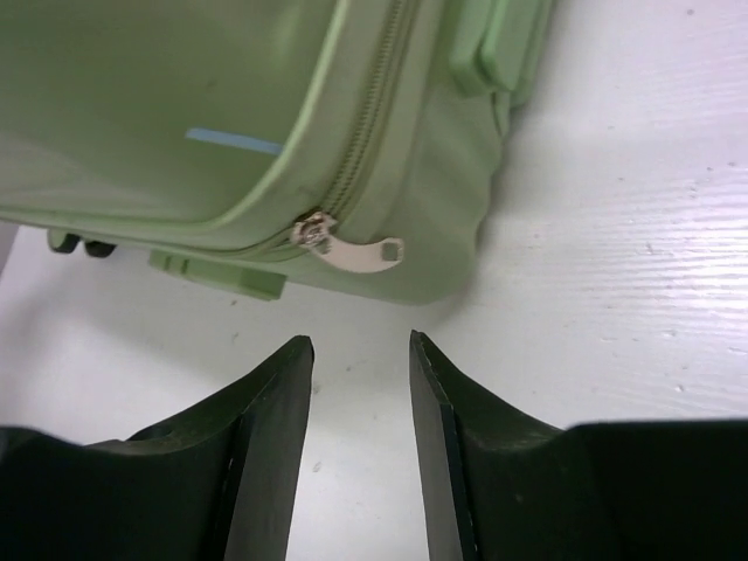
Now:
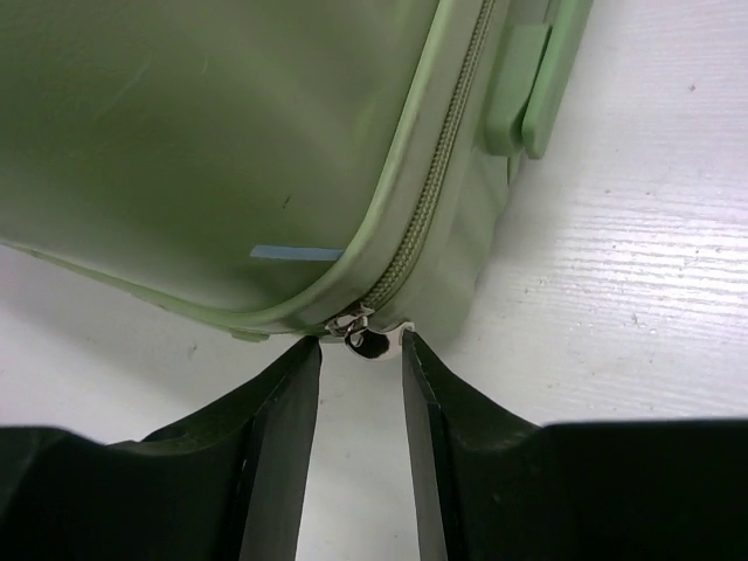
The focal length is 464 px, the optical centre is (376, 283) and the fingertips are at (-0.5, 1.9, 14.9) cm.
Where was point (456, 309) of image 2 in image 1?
[456, 251]
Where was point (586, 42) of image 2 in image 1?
out of view
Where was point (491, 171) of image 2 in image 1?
[469, 114]
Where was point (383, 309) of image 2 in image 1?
[348, 220]
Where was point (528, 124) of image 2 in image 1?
[487, 54]
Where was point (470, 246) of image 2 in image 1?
[459, 183]
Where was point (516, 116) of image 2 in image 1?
[475, 48]
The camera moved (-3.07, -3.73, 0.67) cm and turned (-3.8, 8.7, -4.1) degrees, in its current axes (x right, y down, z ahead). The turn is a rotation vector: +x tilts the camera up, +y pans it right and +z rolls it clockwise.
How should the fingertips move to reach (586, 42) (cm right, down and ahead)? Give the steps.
In image 1: out of view, so can't triangulate
Depth: about 25.1 cm
Right of the camera: about 11.5 cm
Down from the camera: about -13.3 cm
Offset = (right, down, depth) - fingertips = (11.5, -13.3, 25.1) - (-0.5, 1.9, 14.9) = (12.0, -15.2, 10.2) cm
If I closed now, would that point be between the fingertips? no
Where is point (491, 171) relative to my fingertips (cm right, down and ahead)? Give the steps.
In image 1: (469, 114)
Lens distortion: small
Without the rotation = (469, 114) rotated by (3.8, -8.7, 4.1) degrees = (412, 87)
Disparity in y = 87 - 171 = -84 px
Pixels from centre = 87 - 283 = -196 px
Depth = (focal length * move down - pixels from centre * move ahead) / disparity = (464 * (-3.73) - (-196) * 0.67) / (-84) = (-1730.72 - (-131.32)) / (-84) = -1599.4 / (-84) = 19.0 cm
Right of the camera = (x - centre x) * depth / focal length = (491 - 376) * 19.0 / 464 = 4.7 cm
Down from the camera = (y - centre y) * depth / focal length = (171 - 283) * 19.0 / 464 = -4.6 cm
Offset = (right, down, depth) - fingertips = (4.7, -4.6, 19.0) - (-0.5, 1.9, 14.9) = (5.2, -6.5, 4.1) cm
If I closed now, would that point be between the fingertips? no
